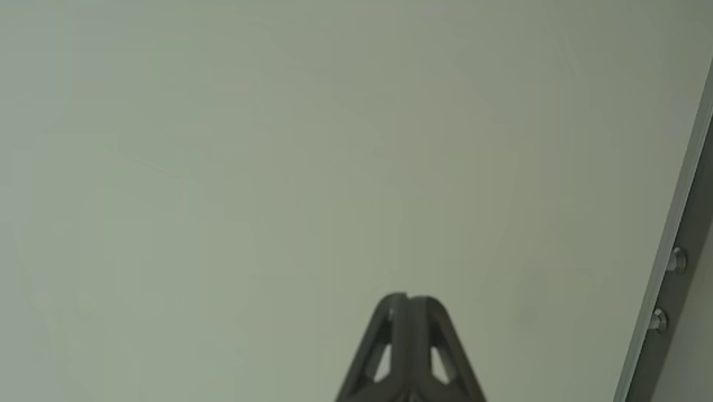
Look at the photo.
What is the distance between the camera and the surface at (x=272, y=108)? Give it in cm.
About 61.4 centimeters

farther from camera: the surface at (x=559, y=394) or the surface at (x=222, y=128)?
The surface at (x=559, y=394)

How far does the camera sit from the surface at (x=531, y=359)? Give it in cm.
About 75.7 centimeters

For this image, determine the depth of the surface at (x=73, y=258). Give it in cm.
About 65.9 centimeters

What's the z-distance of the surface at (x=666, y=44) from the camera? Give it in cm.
About 59.5 centimeters

